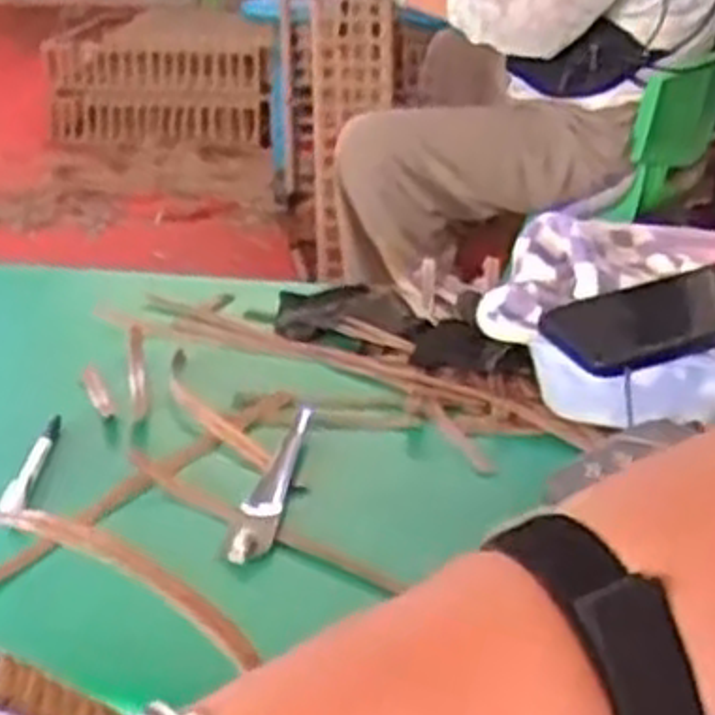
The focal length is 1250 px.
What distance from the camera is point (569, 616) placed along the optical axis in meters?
0.305

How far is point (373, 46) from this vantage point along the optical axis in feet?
5.659

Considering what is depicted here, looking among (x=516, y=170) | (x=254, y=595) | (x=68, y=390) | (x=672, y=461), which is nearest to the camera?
(x=672, y=461)

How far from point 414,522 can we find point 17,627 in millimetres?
227

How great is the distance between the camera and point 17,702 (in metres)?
0.436

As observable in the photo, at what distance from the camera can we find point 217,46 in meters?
2.808

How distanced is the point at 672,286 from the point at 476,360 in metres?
0.150

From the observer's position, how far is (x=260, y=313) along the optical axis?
1019 mm

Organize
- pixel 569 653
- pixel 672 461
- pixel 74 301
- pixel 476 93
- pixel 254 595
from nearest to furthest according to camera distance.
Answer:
pixel 569 653 → pixel 672 461 → pixel 254 595 → pixel 74 301 → pixel 476 93

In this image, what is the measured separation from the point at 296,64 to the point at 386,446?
1407mm

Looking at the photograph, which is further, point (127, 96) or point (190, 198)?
point (127, 96)

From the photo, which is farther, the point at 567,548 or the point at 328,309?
the point at 328,309

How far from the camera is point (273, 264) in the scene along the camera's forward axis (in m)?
2.323

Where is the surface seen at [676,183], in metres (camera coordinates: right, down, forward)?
(0.436, -0.238, 1.684)

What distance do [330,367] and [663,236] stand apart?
0.259m

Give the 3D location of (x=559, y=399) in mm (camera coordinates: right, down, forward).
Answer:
(131, 27, 810)

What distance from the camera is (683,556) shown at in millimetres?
314

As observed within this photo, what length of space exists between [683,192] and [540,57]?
1.027 feet

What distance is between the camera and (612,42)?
4.870ft

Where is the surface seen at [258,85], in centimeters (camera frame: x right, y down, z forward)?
(-22.1, -60.9, 278.7)

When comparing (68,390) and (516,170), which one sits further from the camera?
(516,170)

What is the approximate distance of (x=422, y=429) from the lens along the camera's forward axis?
0.834 meters

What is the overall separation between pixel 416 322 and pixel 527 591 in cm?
64.6
